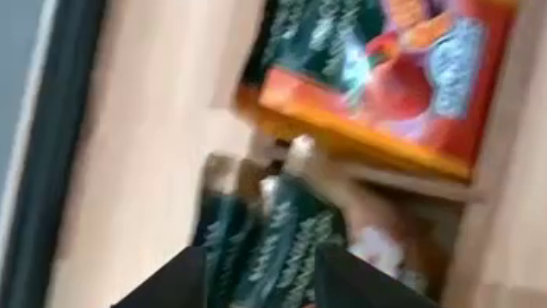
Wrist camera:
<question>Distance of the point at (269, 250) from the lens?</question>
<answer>I'd say 5.8 in.</answer>
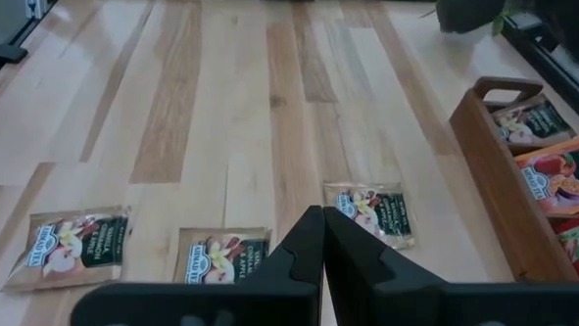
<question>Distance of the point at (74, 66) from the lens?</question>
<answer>I'd say 15.4 in.</answer>
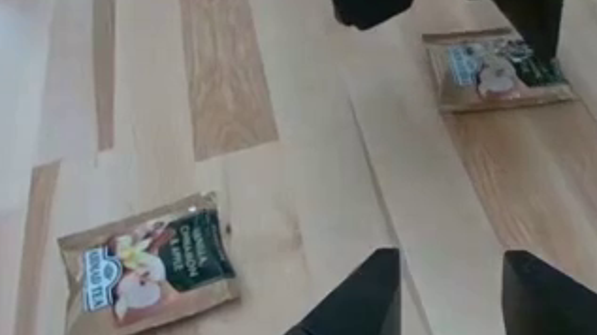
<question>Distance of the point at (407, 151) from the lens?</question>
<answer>I'd say 12.4 in.</answer>
